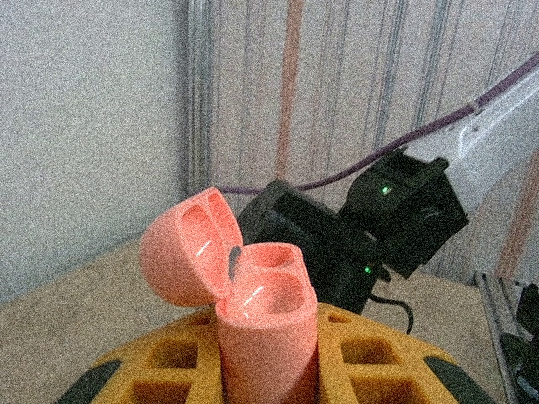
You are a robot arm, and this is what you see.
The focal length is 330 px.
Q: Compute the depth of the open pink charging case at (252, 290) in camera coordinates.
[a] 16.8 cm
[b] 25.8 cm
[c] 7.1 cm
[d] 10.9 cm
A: [c]
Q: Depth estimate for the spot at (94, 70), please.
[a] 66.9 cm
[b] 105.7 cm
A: [a]
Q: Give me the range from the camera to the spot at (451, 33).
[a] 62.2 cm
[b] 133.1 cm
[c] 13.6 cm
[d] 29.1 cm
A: [a]
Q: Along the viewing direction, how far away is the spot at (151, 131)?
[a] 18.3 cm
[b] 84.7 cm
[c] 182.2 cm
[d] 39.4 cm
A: [b]
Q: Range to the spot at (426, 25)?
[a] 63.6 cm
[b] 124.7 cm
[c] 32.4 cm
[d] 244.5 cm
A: [a]
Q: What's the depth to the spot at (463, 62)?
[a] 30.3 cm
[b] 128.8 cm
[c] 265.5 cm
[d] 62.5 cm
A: [d]
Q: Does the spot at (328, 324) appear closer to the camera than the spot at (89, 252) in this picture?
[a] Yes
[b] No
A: [a]
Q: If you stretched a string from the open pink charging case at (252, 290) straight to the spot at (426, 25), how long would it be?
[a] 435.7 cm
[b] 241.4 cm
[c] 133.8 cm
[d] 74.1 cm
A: [d]
